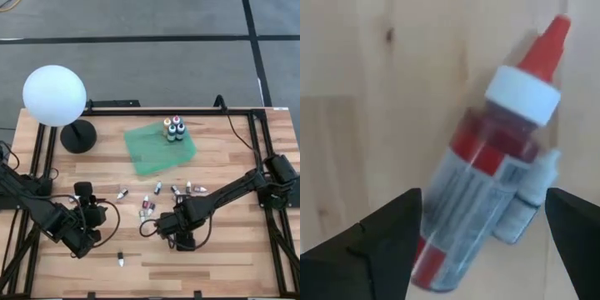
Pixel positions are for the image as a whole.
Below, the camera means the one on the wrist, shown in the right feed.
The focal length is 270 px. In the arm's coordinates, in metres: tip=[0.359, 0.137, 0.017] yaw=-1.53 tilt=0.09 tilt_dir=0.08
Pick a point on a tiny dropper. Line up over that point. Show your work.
Tiny dropper: at (528, 200)
Where the gripper would land: (484, 197)
Error right in the picture: about 0.021 m
Error up in the picture: about -0.007 m
Picture right, in the arm's axes = (cos(yaw), sin(yaw)) = (cos(-1.53), sin(-1.53)) = (0.041, -0.999)
Picture up, in the arm's axes = (-sin(yaw), cos(yaw)) = (0.999, 0.041)
Move = error right * picture right + error up * picture up = 0.021 * (0.041, -0.999) + (-0.007) * (0.999, 0.041) = (-0.006, -0.021) m
Target = tip + move = (0.359, 0.137) + (-0.006, -0.021) = (0.353, 0.116) m
Distance to move = sqrt((-0.006)^2 + (-0.021)^2) = 0.022 m
Already lined up (within 0.02 m)? 0.022 >= 0.02, so no
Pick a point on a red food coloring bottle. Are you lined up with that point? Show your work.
Red food coloring bottle: at (479, 179)
Where the gripper would land: (484, 197)
Error right in the picture: about -0.004 m
Error up in the picture: about 0.009 m
Picture right, in the arm's axes = (cos(yaw), sin(yaw)) = (cos(-1.53), sin(-1.53)) = (0.041, -0.999)
Picture up, in the arm's axes = (-sin(yaw), cos(yaw)) = (0.999, 0.041)
Move = error right * picture right + error up * picture up = -0.004 * (0.041, -0.999) + 0.009 * (0.999, 0.041) = (0.009, 0.004) m
Target = tip + move = (0.359, 0.137) + (0.009, 0.004) = (0.368, 0.141) m
Distance to move = sqrt(0.009^2 + 0.004^2) = 0.010 m
Lined up (within 0.02 m)? 0.010 < 0.02, so yes
